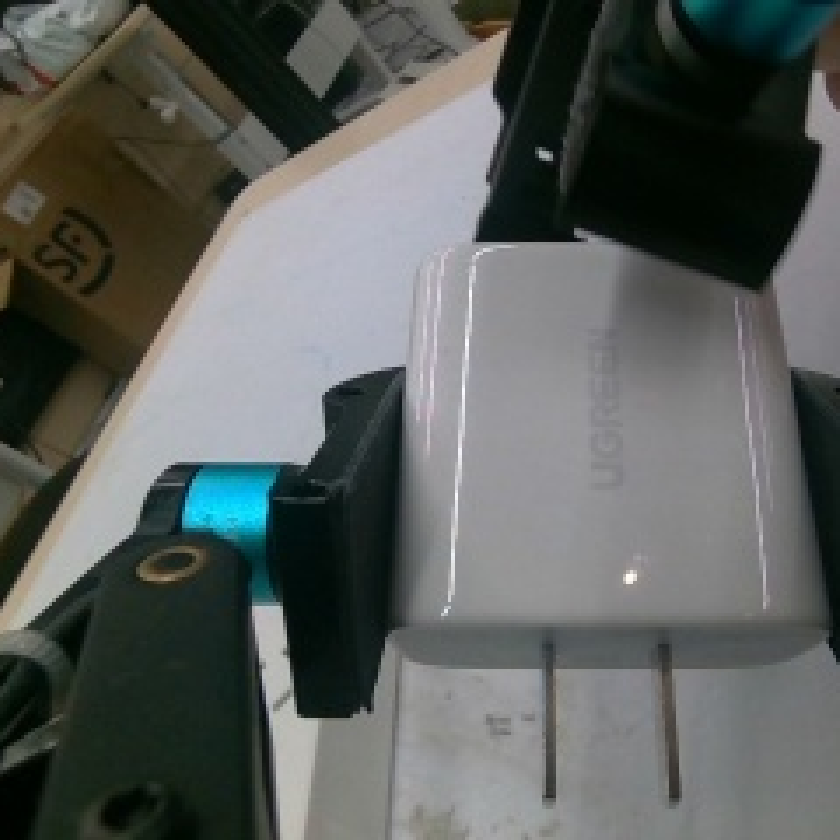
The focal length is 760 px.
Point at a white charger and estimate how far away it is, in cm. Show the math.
Location: (603, 526)
Opposite edges: (404, 456), (799, 456)
Size in the image = 799 − 404 = 395 px
True size ≈ 4.7 cm
Depth = focal length × true size ÷ size in the image = 760 × 4.7 ÷ 395 = 9.0 cm
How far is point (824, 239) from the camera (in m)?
0.234
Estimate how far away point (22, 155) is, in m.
2.259
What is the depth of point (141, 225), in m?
2.520
